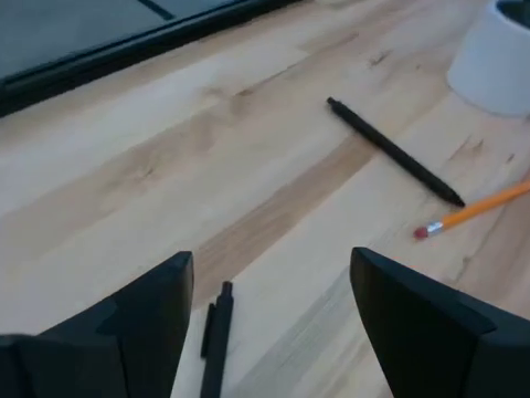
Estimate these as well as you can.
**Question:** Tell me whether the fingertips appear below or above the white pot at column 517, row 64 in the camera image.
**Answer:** Below.

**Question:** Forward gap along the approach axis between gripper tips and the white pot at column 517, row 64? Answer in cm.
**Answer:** ~24.6cm.

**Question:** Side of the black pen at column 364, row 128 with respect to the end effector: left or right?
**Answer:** Right.

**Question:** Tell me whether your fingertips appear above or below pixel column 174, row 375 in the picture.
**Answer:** Above.

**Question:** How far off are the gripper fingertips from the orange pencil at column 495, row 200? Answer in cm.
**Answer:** ~25.4cm.

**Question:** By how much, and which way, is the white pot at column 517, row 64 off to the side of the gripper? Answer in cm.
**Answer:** Right by 24.0cm.

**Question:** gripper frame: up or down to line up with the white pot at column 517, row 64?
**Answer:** Up.

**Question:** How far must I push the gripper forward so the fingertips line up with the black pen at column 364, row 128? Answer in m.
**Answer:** ~0.219m.

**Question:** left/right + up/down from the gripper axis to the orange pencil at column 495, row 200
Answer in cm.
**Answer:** Right by 19.0cm / down by 3.7cm.

